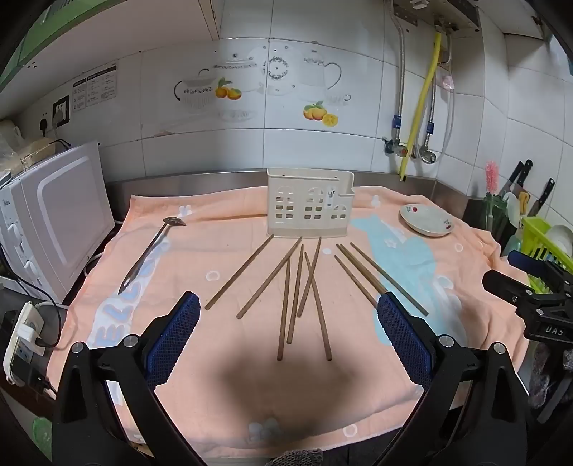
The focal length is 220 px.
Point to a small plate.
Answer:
[426, 219]

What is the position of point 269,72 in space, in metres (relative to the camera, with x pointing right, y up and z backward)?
(-0.047, 0.389, -0.439)

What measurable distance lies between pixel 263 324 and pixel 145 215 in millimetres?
447

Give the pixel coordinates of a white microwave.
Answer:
(57, 219)

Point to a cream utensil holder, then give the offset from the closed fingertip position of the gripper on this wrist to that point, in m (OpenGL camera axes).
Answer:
(310, 204), offset (0.046, 0.090, -0.329)

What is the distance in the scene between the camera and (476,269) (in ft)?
1.293

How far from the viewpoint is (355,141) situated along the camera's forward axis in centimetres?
57.9

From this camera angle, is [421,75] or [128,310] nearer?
[128,310]

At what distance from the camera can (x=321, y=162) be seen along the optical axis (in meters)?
0.595

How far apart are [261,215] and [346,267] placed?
26.8cm

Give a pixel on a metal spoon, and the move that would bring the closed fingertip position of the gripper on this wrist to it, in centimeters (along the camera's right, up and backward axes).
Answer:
(141,258), offset (-29.0, -2.0, -23.3)

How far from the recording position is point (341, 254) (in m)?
0.455

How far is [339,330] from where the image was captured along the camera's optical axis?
0.290 meters

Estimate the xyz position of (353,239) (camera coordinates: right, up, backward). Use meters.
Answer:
(0.154, -0.019, -0.510)

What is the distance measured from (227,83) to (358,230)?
0.496 m

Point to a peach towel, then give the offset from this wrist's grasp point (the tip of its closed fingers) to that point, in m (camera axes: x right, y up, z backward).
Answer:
[222,387], offset (-0.077, -0.148, -0.072)

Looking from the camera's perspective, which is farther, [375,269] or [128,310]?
[375,269]

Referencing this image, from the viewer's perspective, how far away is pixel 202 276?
14.38 inches

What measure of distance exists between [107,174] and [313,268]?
612mm

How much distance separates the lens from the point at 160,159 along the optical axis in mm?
489

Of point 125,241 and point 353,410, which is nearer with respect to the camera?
point 353,410

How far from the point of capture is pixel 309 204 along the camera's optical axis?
1.508 feet
